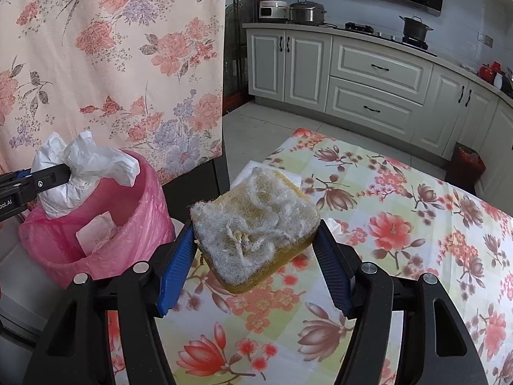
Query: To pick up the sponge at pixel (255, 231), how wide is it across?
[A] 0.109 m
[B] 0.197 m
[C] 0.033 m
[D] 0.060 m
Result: D
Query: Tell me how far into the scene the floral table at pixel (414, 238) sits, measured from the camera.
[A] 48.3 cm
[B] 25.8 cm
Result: B
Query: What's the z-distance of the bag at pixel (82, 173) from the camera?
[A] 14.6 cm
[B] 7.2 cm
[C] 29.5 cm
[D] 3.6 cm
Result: A
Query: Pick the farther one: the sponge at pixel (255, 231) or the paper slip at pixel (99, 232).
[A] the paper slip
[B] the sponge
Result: A
